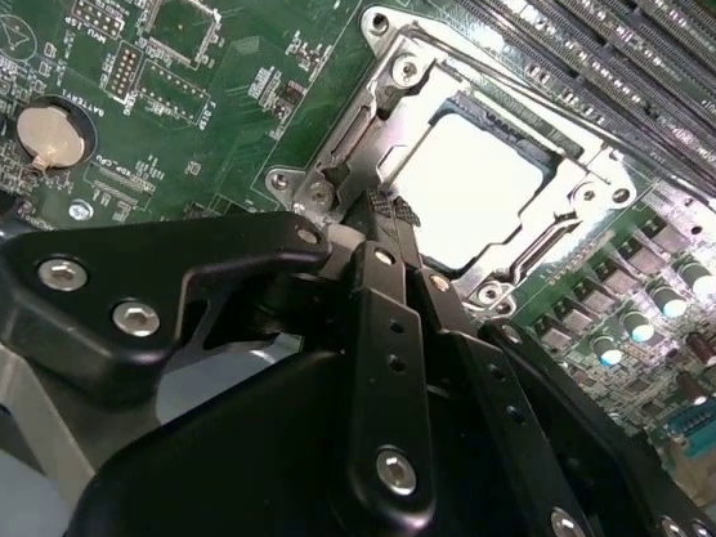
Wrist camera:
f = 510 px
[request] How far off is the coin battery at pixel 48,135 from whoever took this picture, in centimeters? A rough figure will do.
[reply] 15 cm or so.
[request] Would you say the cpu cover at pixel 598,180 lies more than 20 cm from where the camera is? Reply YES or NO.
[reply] NO
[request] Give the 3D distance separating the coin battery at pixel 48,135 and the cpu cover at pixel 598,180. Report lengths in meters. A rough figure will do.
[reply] Somewhere around 0.17 m.
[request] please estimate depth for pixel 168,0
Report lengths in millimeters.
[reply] About 133 mm.
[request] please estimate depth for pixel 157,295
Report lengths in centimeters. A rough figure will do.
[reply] Somewhere near 7 cm.
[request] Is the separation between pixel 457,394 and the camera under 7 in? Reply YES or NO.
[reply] YES
